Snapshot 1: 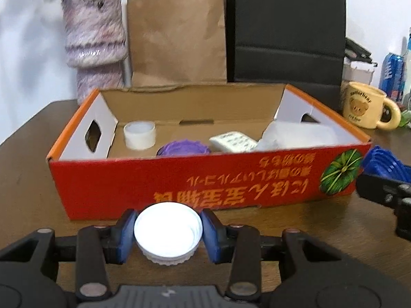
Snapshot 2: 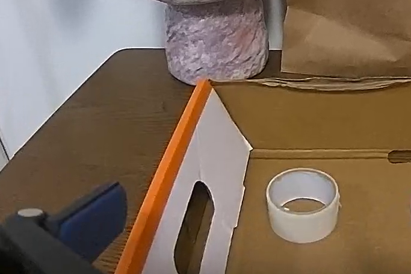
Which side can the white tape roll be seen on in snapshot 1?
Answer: Left
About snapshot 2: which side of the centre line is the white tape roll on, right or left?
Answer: Right
